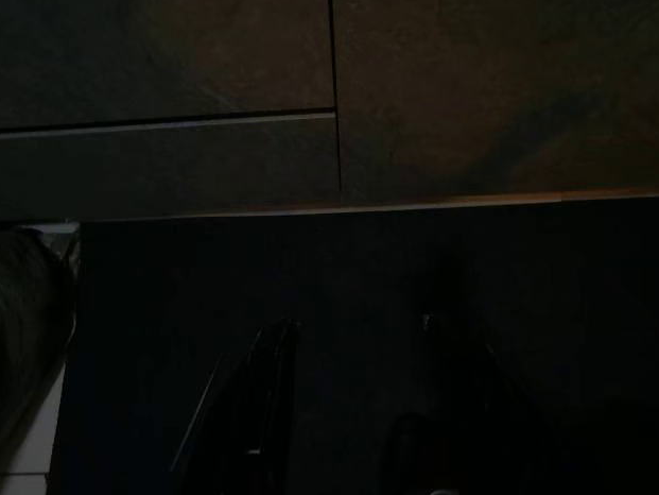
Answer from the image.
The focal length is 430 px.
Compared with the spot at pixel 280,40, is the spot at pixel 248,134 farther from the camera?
Yes

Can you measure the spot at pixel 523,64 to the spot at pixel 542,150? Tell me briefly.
Just about 7 in.

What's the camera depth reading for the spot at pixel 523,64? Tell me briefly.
14 in from the camera.

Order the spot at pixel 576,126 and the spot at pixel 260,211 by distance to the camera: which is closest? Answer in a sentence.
The spot at pixel 576,126 is in front.

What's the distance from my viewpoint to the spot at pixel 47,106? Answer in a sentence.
I'd say 16 in.

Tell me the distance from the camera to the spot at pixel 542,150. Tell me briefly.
Roughly 20 in from the viewpoint.

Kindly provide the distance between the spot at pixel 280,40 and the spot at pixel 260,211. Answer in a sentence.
They're about 17 in apart.

